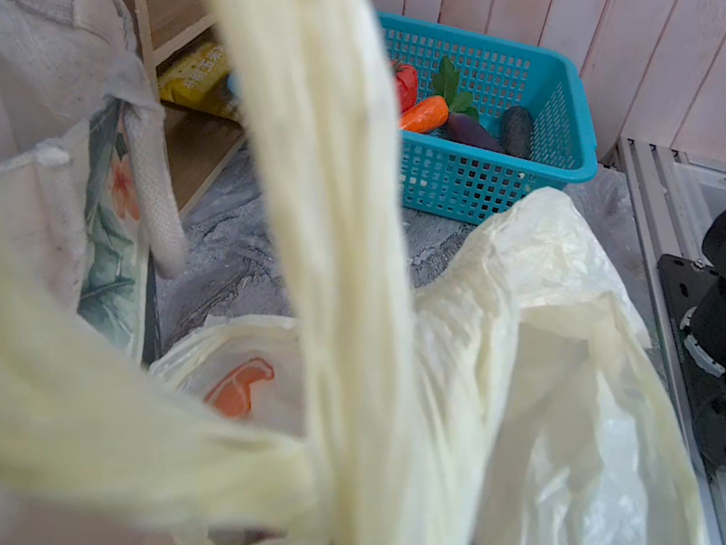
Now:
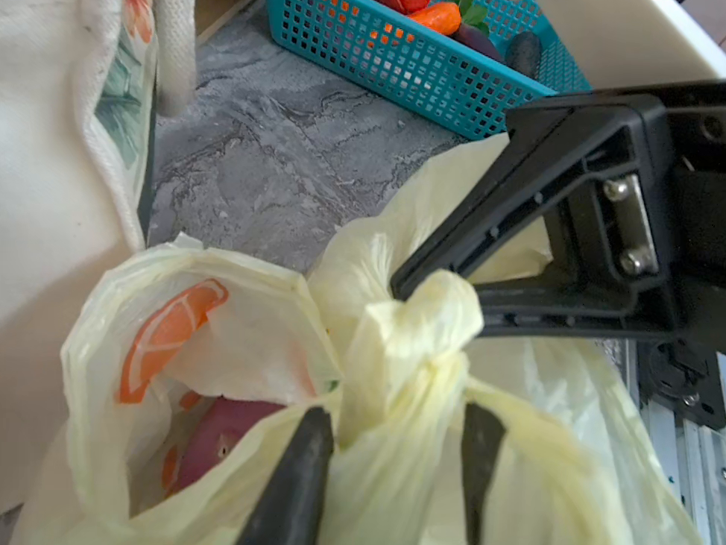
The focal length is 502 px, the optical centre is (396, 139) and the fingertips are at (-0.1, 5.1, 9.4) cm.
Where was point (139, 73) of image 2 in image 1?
[131, 252]
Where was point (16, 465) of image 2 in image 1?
out of view
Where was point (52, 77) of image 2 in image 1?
[35, 294]
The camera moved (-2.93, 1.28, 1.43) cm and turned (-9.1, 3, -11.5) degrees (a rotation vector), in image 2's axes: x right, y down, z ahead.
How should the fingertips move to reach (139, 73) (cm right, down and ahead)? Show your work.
In image 1: (131, 252)
Lens distortion: small
Corrected for the turn = (131, 252) rotated by (9.1, -3, 11.5) degrees = (91, 115)
Shift in x = 91 - 139 = -48 px
Pixels from centre = 91 - 396 = -305 px
Depth = (focal length * move right - pixels from centre * move ahead) / shift = (502 * (-2.93) - (-305) * 1.43) / (-48) = (-1470.86 - (-436.15)) / (-48) = -1034.71 / (-48) = 21.6 cm
Right of the camera = (x - centre x) * depth / focal length = (139 - 396) * 21.6 / 502 = -11.1 cm
Down from the camera = (y - centre y) * depth / focal length = (73 - 139) * 21.6 / 502 = -2.8 cm
From the fingertips = (right, down, depth) - fingertips = (-11.1, -2.8, 21.6) - (-0.1, 5.1, 9.4) = (-11.0, -7.9, 12.2) cm
Is that point where the fingertips would close? no
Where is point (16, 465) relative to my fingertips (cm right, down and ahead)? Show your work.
In image 1: out of view, so can't triangulate
Depth by eye ≈ 23.6 cm
Right of the camera ≈ -17.9 cm
Down from the camera ≈ 14.3 cm
From the fingertips = (right, down, depth) - fingertips = (-17.9, 14.3, 23.6) - (-0.1, 5.1, 9.4) = (-17.8, 9.2, 14.2) cm
Is that point where the fingertips would close? no
